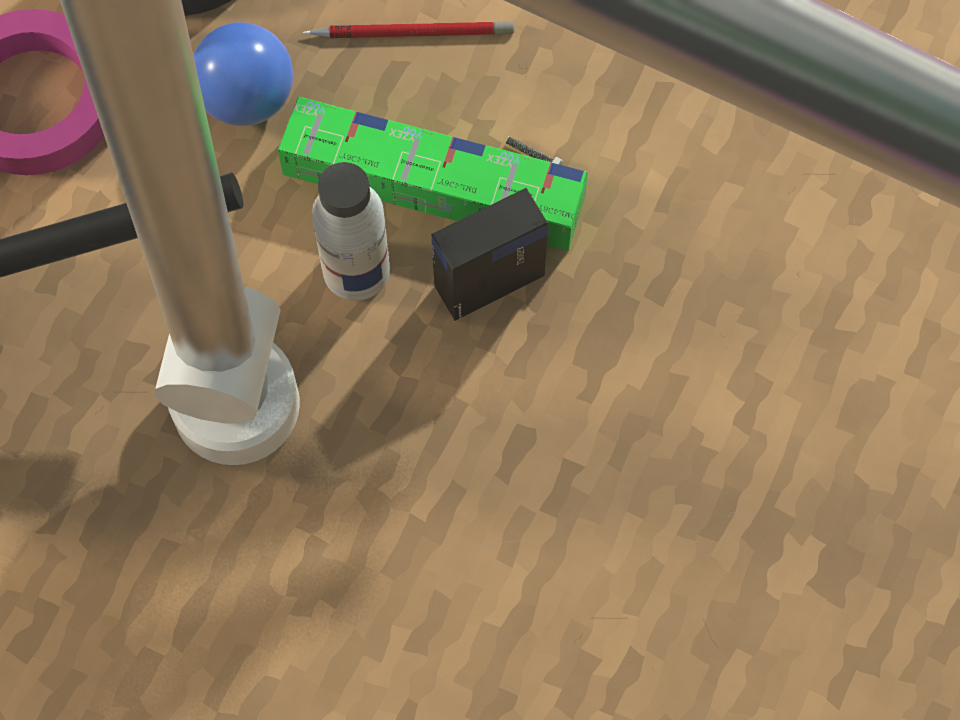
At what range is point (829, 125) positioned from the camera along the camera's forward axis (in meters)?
0.690

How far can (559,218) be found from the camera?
4.014 ft

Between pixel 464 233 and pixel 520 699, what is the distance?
0.918 feet

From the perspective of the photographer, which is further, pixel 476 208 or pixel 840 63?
pixel 476 208

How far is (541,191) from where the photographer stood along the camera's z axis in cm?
123.0

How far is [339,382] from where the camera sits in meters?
1.222

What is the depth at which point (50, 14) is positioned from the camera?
1291 mm

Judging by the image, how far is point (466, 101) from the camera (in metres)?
1.294

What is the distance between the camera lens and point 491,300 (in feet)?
4.061

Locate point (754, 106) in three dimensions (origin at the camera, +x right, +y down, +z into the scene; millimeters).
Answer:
(97, -90, 689)

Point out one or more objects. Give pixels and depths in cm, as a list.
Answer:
- ball (243, 73): 123.1 cm
- pen (415, 30): 130.5 cm

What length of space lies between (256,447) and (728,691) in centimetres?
31.8

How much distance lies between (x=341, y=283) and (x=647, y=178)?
216 mm

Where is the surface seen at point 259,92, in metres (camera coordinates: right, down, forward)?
(-0.140, -0.170, 1.238)

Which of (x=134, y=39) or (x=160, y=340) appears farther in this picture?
(x=160, y=340)

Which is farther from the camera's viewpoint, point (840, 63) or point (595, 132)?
point (595, 132)

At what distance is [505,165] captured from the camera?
4.058ft

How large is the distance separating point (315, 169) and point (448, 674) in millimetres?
336
